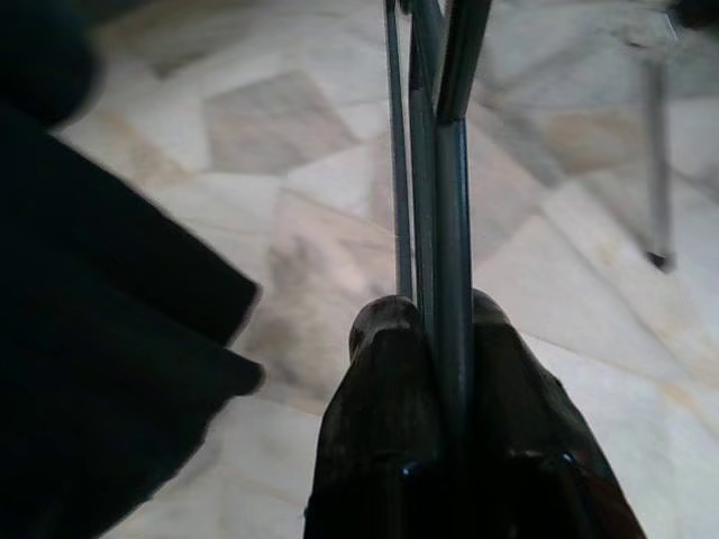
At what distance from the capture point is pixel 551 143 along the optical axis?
818 millimetres

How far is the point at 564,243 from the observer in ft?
2.514

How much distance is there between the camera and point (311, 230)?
818 millimetres

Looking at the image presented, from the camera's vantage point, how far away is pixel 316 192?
2.748 ft

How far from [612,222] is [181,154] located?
80.2 centimetres

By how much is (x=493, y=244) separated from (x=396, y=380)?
749mm

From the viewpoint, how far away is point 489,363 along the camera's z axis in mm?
66

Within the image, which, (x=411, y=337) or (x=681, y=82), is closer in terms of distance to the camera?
(x=411, y=337)

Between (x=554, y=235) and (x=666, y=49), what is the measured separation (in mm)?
439

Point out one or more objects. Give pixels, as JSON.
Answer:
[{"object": "dark hanger", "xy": [443, 168]}]

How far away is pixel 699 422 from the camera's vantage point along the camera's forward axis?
0.653 meters

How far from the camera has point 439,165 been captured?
0.069 metres

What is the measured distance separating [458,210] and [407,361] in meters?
0.024

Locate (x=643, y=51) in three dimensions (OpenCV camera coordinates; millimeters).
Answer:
(536, -401, 854)

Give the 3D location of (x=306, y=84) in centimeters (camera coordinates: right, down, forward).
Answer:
(-10.9, -35.6, 90.3)

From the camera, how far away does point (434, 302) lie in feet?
0.228

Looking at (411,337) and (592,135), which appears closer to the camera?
(411,337)
